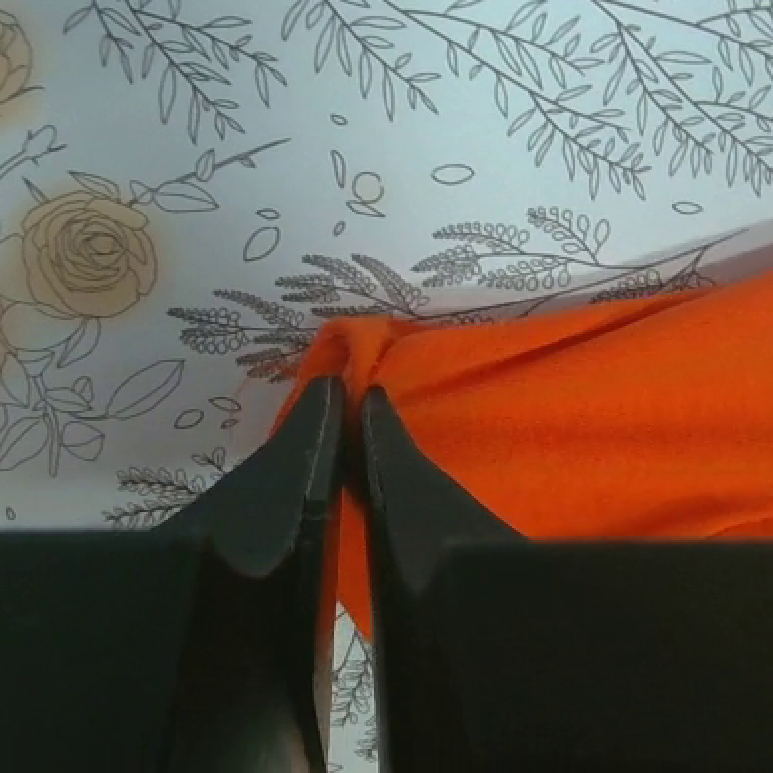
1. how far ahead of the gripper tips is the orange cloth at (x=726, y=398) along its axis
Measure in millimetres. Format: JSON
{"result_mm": 5}
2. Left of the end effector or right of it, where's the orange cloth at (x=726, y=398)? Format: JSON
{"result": "right"}
